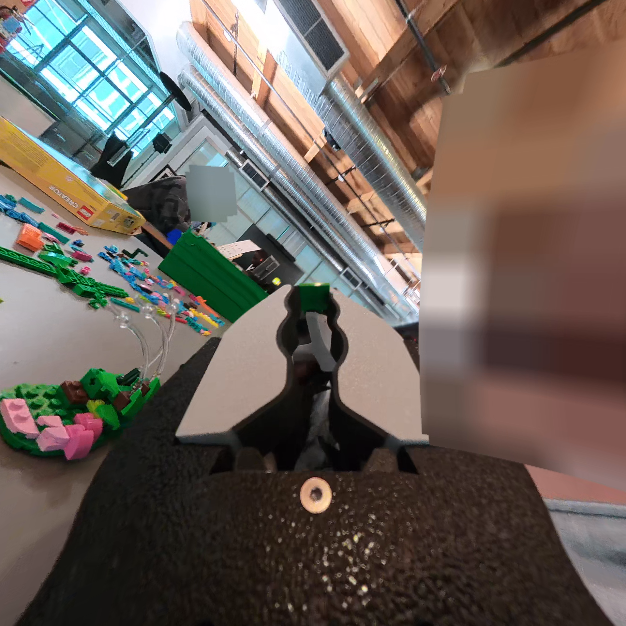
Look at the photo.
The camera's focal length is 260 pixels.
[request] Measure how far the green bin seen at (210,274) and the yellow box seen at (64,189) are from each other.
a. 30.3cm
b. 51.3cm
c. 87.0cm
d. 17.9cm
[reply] a.
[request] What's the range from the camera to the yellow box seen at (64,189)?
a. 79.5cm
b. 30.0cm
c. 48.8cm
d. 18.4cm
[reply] c.
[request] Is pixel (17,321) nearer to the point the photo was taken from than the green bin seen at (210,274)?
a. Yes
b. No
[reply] a.
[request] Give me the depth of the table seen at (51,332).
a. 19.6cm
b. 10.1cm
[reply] a.
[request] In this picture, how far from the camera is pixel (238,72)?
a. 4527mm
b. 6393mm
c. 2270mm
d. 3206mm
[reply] a.
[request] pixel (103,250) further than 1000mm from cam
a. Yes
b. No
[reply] b.
